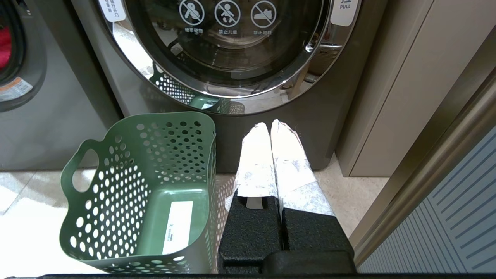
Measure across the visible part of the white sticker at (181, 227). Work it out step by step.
Actual size ≈ 7.2 cm
Opposite edges: (167, 226), (190, 229)
Size in the image = √((190 - 167)² + (229 - 226)²) = 23 px
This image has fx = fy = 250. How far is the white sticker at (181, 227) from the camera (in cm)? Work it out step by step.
Distance from the camera = focal length · actual size / size in the image = 250 · 7.2 / 23 = 78.3 cm
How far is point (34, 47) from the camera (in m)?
0.623
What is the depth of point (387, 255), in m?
0.454
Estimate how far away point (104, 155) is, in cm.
59.1
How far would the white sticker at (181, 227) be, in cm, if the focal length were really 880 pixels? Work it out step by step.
Distance from the camera = focal length · actual size / size in the image = 880 · 7.2 / 23 = 275.5 cm
